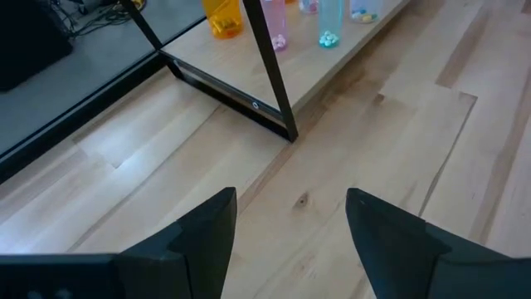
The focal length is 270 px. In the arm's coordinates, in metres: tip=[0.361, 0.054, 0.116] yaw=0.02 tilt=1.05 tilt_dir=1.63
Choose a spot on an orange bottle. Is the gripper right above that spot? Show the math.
Orange bottle: pixel (227, 23)
Spot straight below the gripper: (293, 278)
Error right in the picture: about -0.059 m
Error up in the picture: about 0.256 m
Picture right, in the arm's axes = (cos(yaw), sin(yaw)) = (cos(0.02), sin(0.02)) = (1.000, 0.020)
Picture up, in the arm's axes = (-sin(yaw), cos(yaw)) = (-0.020, 1.000)
Move = error right * picture right + error up * picture up = -0.059 * (1.000, 0.020) + 0.256 * (-0.020, 1.000) = (-0.064, 0.255) m
Target = tip + move = (0.361, 0.054) + (-0.064, 0.255) = (0.297, 0.309) m
Distance to move = sqrt((-0.064)^2 + 0.255^2) = 0.263 m
Lined up (within 0.02 m)? 0.263 >= 0.02, so no
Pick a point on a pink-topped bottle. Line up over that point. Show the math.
Pink-topped bottle: pixel (277, 26)
Spot straight below the gripper: (293, 278)
Error right in the picture: about -0.002 m
Error up in the picture: about 0.216 m
Picture right, in the arm's axes = (cos(yaw), sin(yaw)) = (cos(0.02), sin(0.02)) = (1.000, 0.020)
Picture up, in the arm's axes = (-sin(yaw), cos(yaw)) = (-0.020, 1.000)
Move = error right * picture right + error up * picture up = -0.002 * (1.000, 0.020) + 0.216 * (-0.020, 1.000) = (-0.006, 0.216) m
Target = tip + move = (0.361, 0.054) + (-0.006, 0.216) = (0.355, 0.270) m
Distance to move = sqrt((-0.006)^2 + 0.216^2) = 0.216 m
Lined up already (within 0.02 m)? 0.216 >= 0.02, so no
